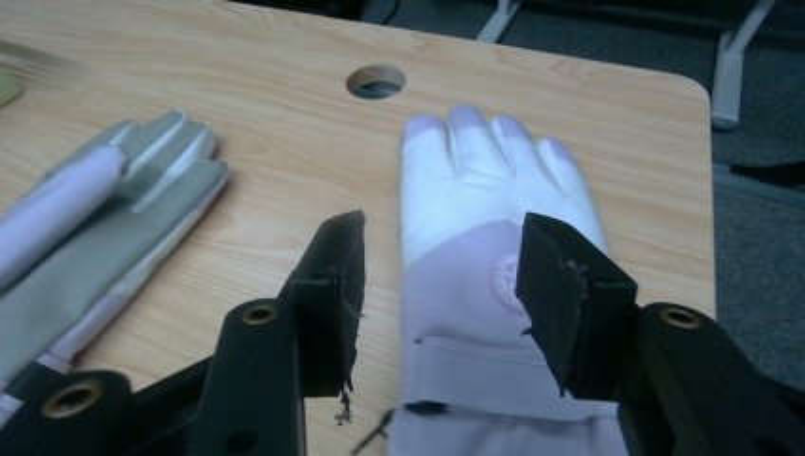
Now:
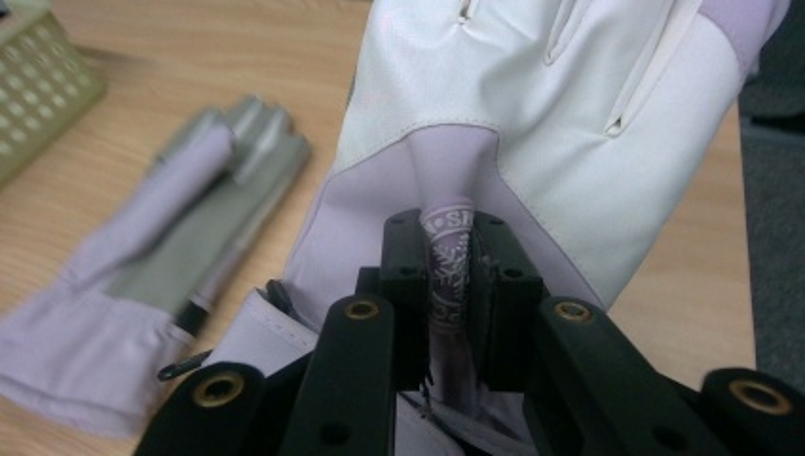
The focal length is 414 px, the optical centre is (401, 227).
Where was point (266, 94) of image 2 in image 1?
[198, 110]
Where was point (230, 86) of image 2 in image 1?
[161, 99]
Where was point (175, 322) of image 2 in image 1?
[7, 389]
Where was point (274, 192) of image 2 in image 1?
[174, 227]
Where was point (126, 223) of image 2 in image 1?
out of view
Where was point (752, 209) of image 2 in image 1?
[729, 259]
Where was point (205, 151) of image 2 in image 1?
[87, 174]
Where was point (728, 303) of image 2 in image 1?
hidden
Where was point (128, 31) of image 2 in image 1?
[64, 30]
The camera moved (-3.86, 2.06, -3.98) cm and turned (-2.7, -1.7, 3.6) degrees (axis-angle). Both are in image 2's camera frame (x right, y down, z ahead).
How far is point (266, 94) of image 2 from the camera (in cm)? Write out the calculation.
In image 1: (198, 110)
Lens distortion: small
Without the rotation = (198, 110) rotated by (2.7, 1.7, -3.6) degrees = (203, 103)
Shift in x = 203 - 266 = -63 px
Pixels from centre = 203 - 401 = -198 px
Depth = (focal length · move right - pixels from centre · move ahead) / shift = (414 · (-3.86) - (-198) · (-3.98)) / (-63) = (-1598.04 - 788.04) / (-63) = -2386.08 / (-63) = 37.9 cm
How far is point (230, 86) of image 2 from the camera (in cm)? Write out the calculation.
In image 1: (161, 99)
Lens distortion: small
Without the rotation = (161, 99) rotated by (2.7, 1.7, -3.6) degrees = (166, 95)
Shift in x = 166 - 230 = -64 px
Pixels from centre = 166 - 401 = -235 px
Depth = (focal length · move right - pixels from centre · move ahead) / shift = (414 · (-3.86) - (-235) · (-3.98)) / (-64) = (-1598.04 - 935.3) / (-64) = -2533.34 / (-64) = 39.6 cm
